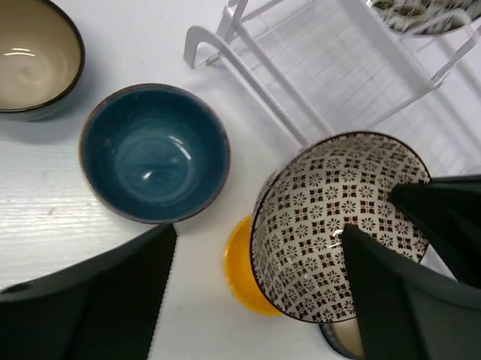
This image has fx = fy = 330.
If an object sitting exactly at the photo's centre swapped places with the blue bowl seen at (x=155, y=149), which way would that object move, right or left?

left

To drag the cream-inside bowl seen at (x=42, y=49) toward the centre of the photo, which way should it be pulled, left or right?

right

